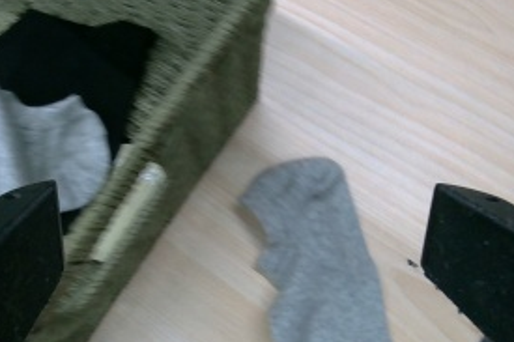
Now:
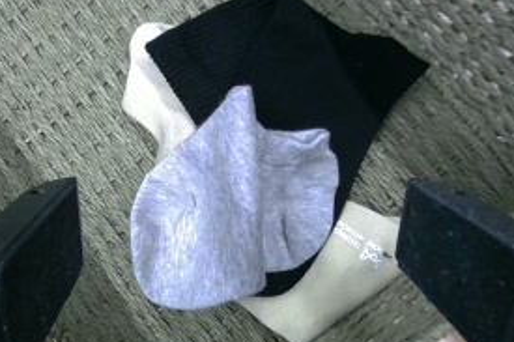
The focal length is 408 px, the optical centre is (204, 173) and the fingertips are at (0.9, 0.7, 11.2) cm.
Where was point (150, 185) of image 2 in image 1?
out of view
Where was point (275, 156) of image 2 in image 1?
[39, 123]
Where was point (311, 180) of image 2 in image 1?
[84, 135]
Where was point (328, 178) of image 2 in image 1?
[94, 130]
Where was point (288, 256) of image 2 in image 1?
[81, 196]
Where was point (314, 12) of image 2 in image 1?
[69, 22]
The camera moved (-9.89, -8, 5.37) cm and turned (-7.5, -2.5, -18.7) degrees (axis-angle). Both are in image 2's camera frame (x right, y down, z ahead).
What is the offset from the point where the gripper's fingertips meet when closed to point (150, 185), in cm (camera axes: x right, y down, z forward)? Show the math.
Same point in image 1: out of view, so can't triangulate
Depth ≈ 18.0 cm
Right of the camera = (x - centre x) × depth / focal length = (150 - 204) × 18.0 / 408 = -2.4 cm
Down from the camera = (y - centre y) × depth / focal length = (185 - 173) × 18.0 / 408 = 0.5 cm
From the fingertips = (right, down, depth) - fingertips = (-2.4, 0.5, 18.0) - (0.9, 0.7, 11.2) = (-3.3, -0.2, 6.8) cm
Would closing now pinch that exact spot? no
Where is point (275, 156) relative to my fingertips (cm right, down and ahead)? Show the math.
Same point in image 1: (39, 123)
Lens distortion: small
With the camera's turn undone = (39, 123) rotated by (7.5, 2.5, 18.7) degrees = (88, 21)
Disparity in x = 88 - 275 = -187 px
Pixels from centre = 88 - 204 = -116 px
Depth = (focal length × move right - pixels from centre × move ahead) / disparity = (408 × (-9.89) - (-116) × 5.37) / (-187) = (-4035.12 - (-622.92)) / (-187) = -3412.2 / (-187) = 18.2 cm
Right of the camera = (x - centre x) × depth / focal length = (275 - 204) × 18.2 / 408 = 3.2 cm
Down from the camera = (y - centre y) × depth / focal length = (156 - 173) × 18.2 / 408 = -0.8 cm
From the fingertips = (right, down, depth) - fingertips = (3.2, -0.8, 18.2) - (0.9, 0.7, 11.2) = (2.3, -1.5, 7.0) cm
Would closing now pinch that exact spot? no
